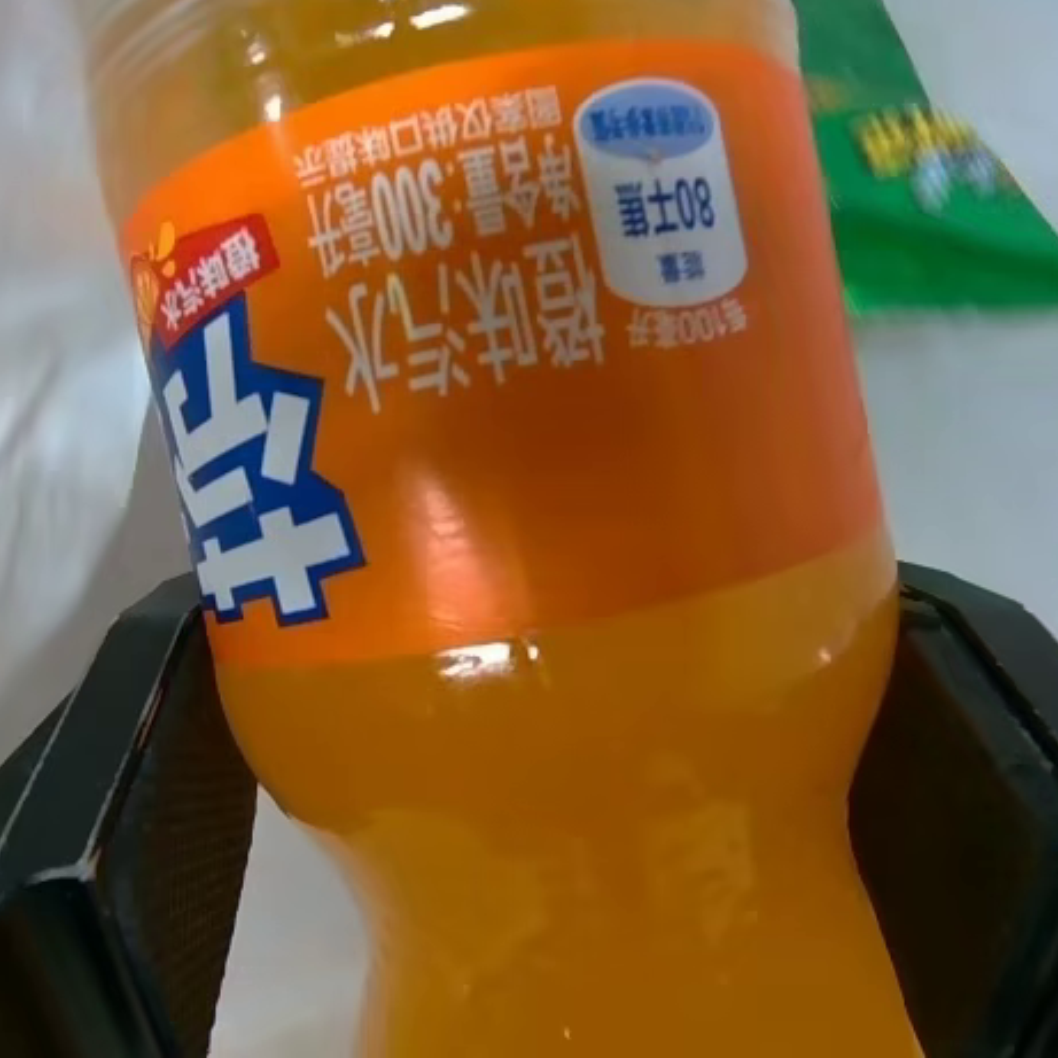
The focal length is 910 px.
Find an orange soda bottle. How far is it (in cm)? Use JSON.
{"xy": [508, 485], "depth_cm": 6.0}
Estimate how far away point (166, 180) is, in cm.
6.7
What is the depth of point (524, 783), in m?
0.062
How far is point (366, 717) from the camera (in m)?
0.064
